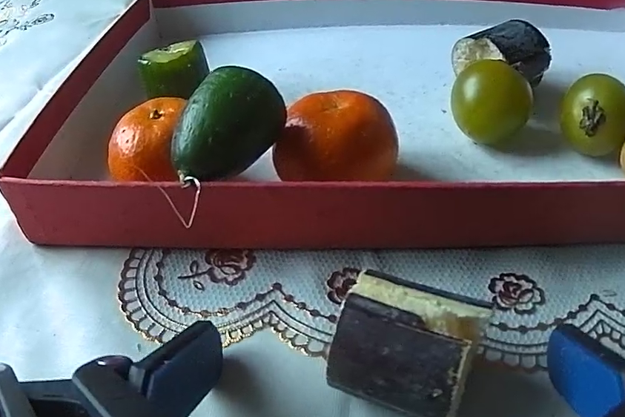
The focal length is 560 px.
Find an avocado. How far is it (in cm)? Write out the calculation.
Location: (235, 116)
Opposite edges: (187, 99), (259, 157)
Size in the image = √((259 − 187)² + (157 − 99)²) = 92 px
True size ≈ 3.0 cm
Distance from the camera = focal length × true size ÷ size in the image = 560 × 3.0 ÷ 92 = 18.3 cm
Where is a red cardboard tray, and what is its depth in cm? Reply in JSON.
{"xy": [379, 33], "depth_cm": 31.0}
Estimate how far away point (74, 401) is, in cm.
8.2
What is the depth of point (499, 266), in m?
0.18
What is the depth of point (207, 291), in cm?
17.4
